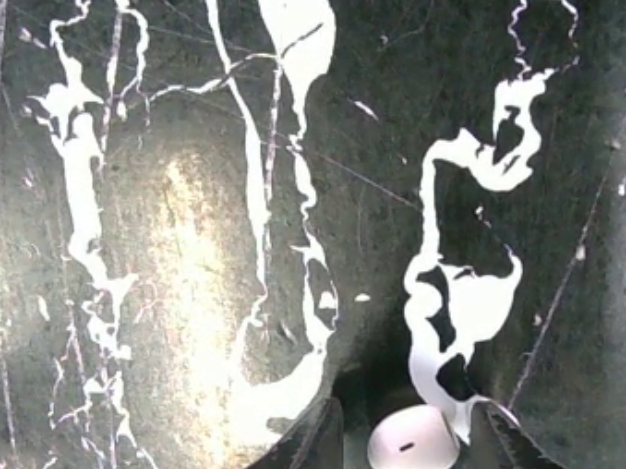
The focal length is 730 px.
sideways offset of the white earbud from fingertips: right by 2 millimeters
